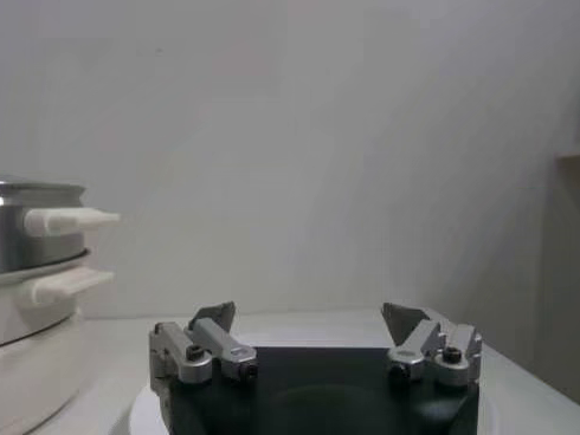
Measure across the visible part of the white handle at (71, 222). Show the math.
Real size ≈ 8.3 cm
Edges: (24, 222), (114, 222)
Size in pixels = 114 - 24 = 90 px
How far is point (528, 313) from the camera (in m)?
0.78
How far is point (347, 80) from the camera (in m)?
0.70
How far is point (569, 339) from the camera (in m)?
0.80
